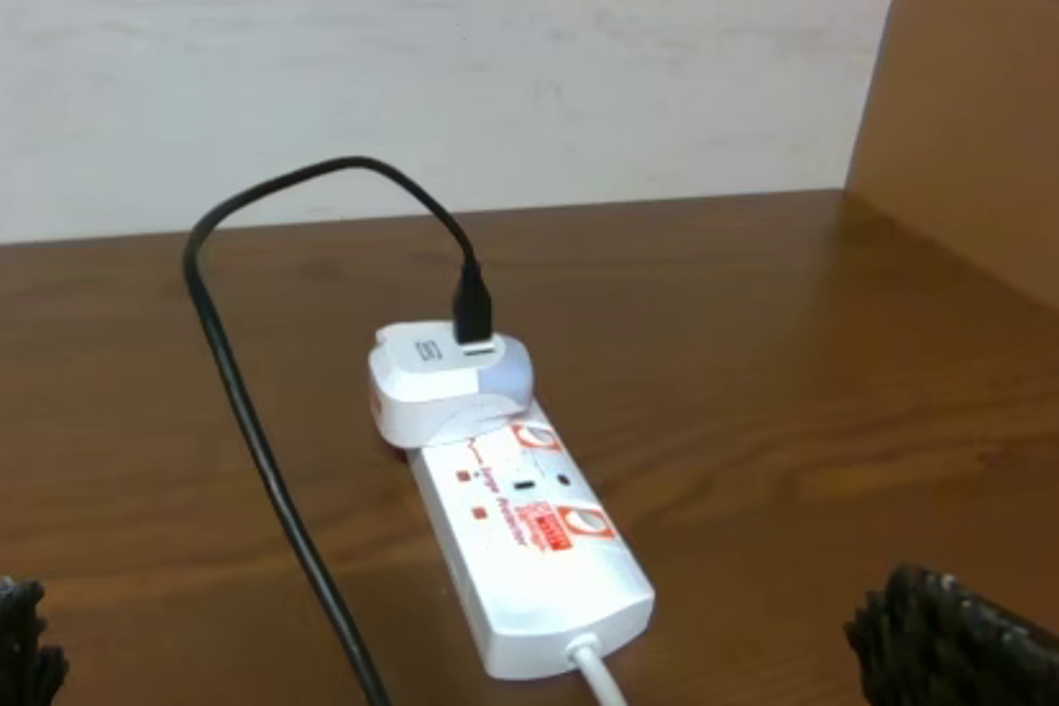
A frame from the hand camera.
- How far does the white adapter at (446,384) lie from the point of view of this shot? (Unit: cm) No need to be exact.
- 35 centimeters
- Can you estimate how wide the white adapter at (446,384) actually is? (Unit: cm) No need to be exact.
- 7 centimeters
